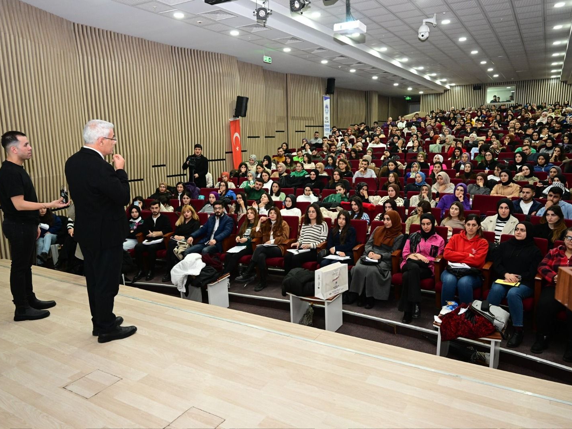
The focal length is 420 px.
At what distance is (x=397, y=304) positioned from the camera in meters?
3.98

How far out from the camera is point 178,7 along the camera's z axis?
20.0ft

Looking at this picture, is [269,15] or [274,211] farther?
[269,15]

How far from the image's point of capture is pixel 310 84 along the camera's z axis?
14028 millimetres

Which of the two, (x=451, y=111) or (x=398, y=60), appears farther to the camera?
(x=451, y=111)

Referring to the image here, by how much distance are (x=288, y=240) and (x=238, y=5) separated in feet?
13.1

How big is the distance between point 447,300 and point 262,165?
5.43 m

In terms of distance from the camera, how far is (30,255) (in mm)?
2815

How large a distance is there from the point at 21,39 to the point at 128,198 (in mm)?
4714

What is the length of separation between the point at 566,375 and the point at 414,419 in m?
1.79

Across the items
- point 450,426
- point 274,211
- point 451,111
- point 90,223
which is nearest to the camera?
point 450,426

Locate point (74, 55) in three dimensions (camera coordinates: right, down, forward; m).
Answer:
(-3.28, -2.47, 6.55)

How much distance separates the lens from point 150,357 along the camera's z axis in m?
2.26

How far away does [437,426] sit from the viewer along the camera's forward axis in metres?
1.69

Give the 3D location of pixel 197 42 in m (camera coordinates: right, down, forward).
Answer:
(-1.73, -3.37, 8.21)

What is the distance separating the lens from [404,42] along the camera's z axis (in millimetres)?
10220

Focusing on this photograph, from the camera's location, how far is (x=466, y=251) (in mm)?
3730

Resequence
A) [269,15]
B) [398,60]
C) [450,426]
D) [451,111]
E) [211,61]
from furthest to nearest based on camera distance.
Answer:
[451,111], [398,60], [211,61], [269,15], [450,426]

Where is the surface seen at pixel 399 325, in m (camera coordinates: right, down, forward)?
(0.98, 0.96, 3.59)

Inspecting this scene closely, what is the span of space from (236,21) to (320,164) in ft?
8.96

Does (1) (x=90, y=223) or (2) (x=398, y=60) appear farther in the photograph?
(2) (x=398, y=60)

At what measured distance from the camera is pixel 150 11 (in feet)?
20.2

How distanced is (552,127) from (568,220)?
24.5ft
